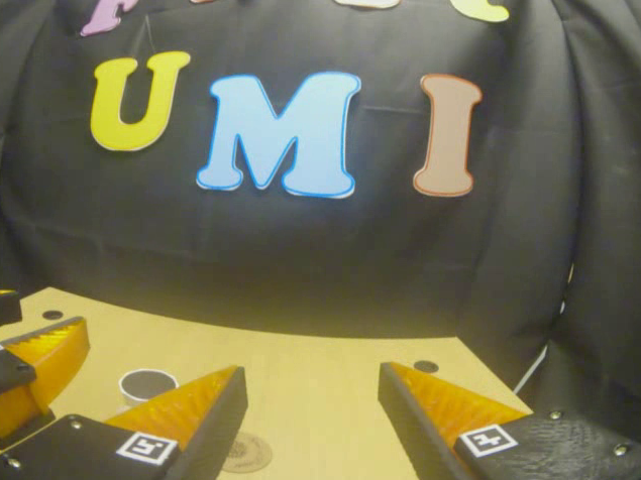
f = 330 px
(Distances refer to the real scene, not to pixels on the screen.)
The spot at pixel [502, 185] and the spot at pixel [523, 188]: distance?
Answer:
~58 millimeters
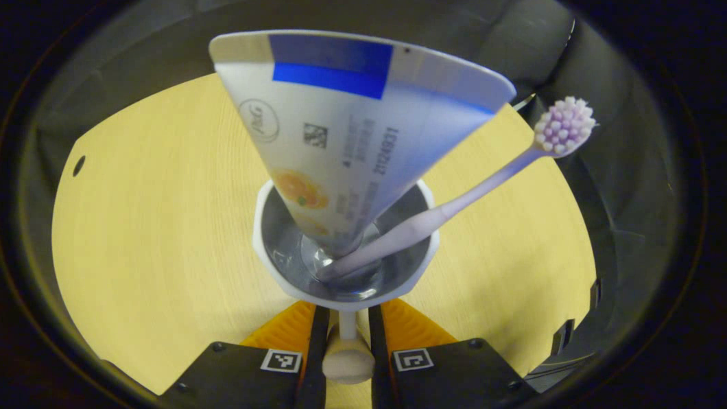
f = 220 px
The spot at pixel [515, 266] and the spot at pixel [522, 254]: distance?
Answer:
~28 millimeters
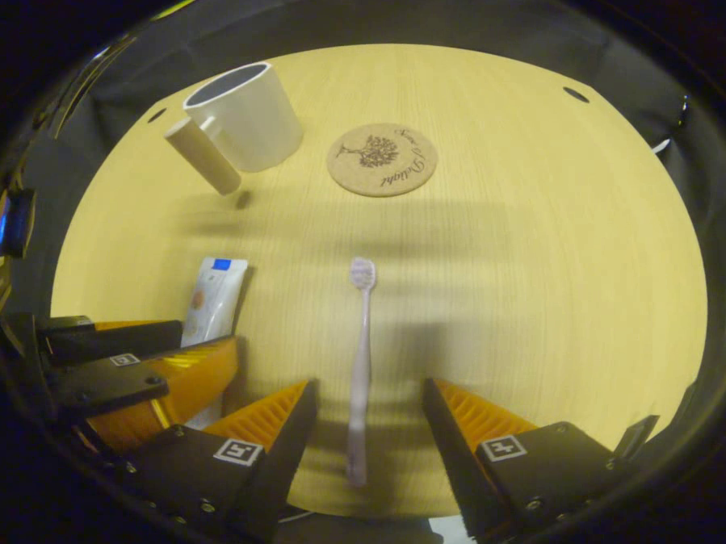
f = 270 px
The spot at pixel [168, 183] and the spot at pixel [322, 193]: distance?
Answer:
~225 millimeters
